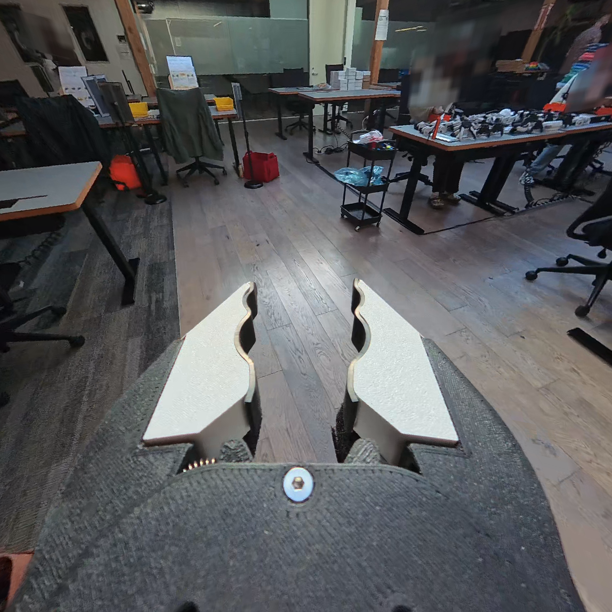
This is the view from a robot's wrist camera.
Which one is more in the foreground, the point at (x=406, y=374) or the point at (x=447, y=180)? Answer in a sentence. Comparing the point at (x=406, y=374) with the point at (x=447, y=180), the nearer to the camera is the point at (x=406, y=374).
Which of these is closer to the viewer: the point at (x=219, y=362) or the point at (x=189, y=451)? Answer in a sentence. Of the point at (x=219, y=362) and the point at (x=189, y=451), nearest the camera position is the point at (x=189, y=451).
At what distance from the camera does the point at (x=578, y=373) appear? Answer in a sentence. The photo places the point at (x=578, y=373) at a depth of 137.3 centimetres.
Order the point at (x=389, y=232) and the point at (x=413, y=413) by distance to the camera: which is closest? Answer in a sentence. Out of the point at (x=389, y=232) and the point at (x=413, y=413), closest to the camera is the point at (x=413, y=413).
In the actual world, the point at (x=219, y=362) is how far from the point at (x=389, y=232)? Answer in a sentence. From the point at (x=219, y=362) to the point at (x=389, y=232) it is 261.2 centimetres.
The point at (x=189, y=451) and the point at (x=447, y=180): distance? Answer in a sentence. A straight line from the point at (x=189, y=451) to the point at (x=447, y=180) would be 333.9 centimetres long.
How far would I have to move to get from the point at (x=406, y=374) to the point at (x=578, y=373) in a straight line? Answer in a sentence. A string stretched from the point at (x=406, y=374) to the point at (x=578, y=373) would measure 195.5 centimetres.
